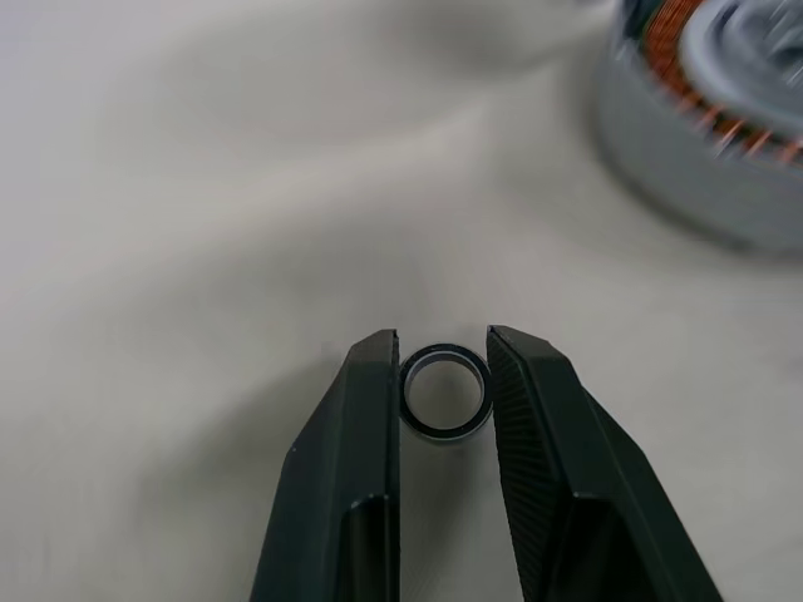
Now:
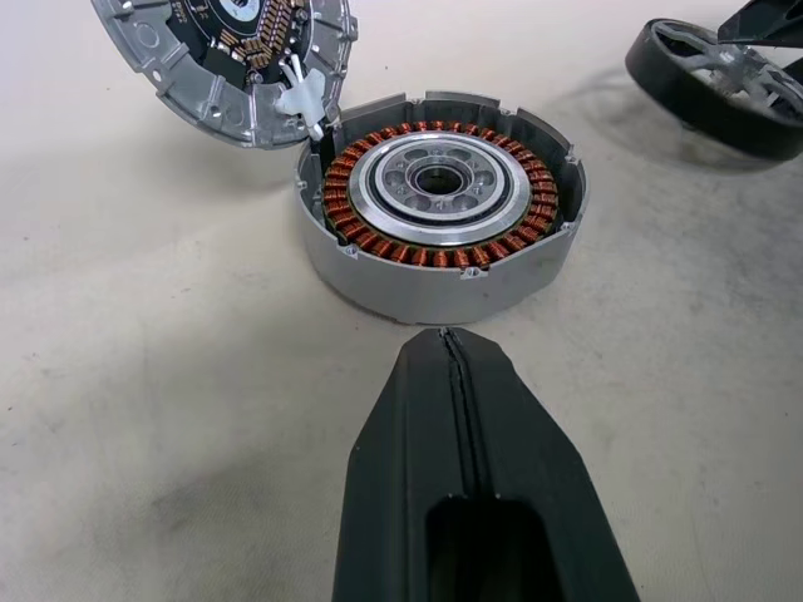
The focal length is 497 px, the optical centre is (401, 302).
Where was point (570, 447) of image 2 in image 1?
on the gripper
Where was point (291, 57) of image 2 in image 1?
out of view
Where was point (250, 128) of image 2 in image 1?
out of view
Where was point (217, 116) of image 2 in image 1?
out of view
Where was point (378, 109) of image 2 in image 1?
out of view
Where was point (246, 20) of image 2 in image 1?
out of view
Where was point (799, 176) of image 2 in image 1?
out of view
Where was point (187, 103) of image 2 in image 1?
out of view
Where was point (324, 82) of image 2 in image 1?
out of view
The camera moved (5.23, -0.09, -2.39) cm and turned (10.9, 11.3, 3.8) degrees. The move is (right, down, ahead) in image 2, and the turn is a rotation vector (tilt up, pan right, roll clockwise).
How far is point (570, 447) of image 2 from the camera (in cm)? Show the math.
In image 1: it moves with the camera, so can't triangulate
Depth by eye ≈ 6.7 cm
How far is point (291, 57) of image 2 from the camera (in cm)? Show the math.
In image 1: out of view, so can't triangulate
Depth by eye ≈ 15.5 cm
